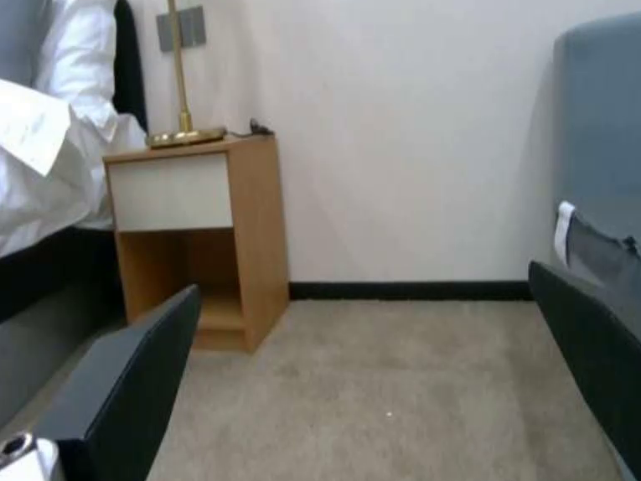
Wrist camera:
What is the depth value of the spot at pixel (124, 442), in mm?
around 87 millimeters
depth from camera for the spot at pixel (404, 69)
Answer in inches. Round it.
around 47 inches
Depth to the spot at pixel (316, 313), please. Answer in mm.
around 1311 millimeters
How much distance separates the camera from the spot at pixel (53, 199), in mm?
around 983 millimeters
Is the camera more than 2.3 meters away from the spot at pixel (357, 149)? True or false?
false
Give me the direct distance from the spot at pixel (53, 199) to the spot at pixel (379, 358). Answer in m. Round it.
around 0.84 meters
